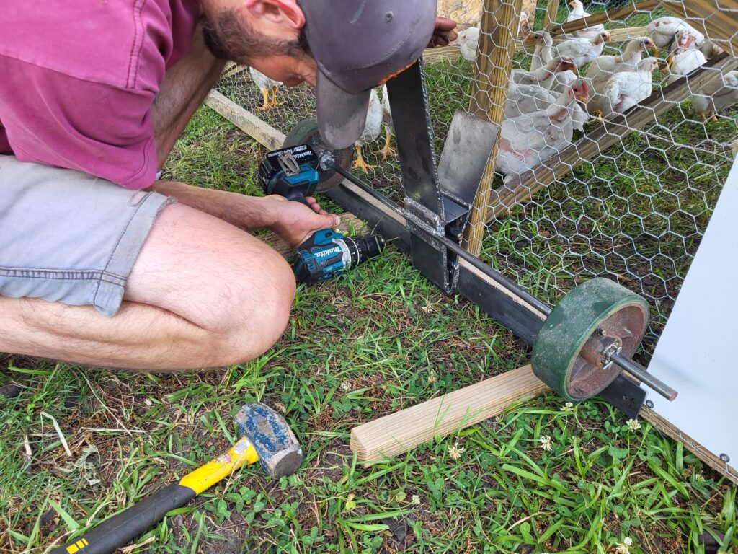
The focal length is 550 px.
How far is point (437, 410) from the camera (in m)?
0.760
